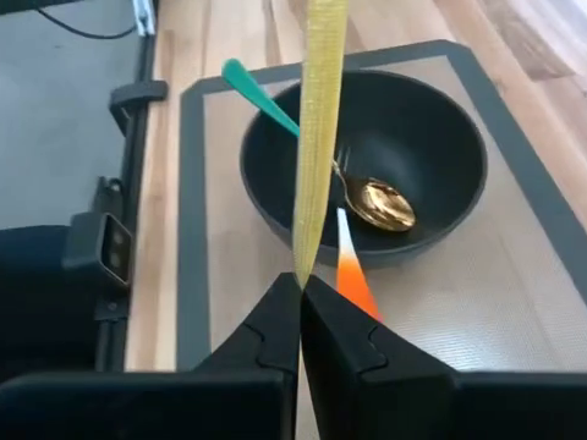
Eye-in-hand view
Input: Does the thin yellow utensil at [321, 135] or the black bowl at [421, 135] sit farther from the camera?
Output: black bowl
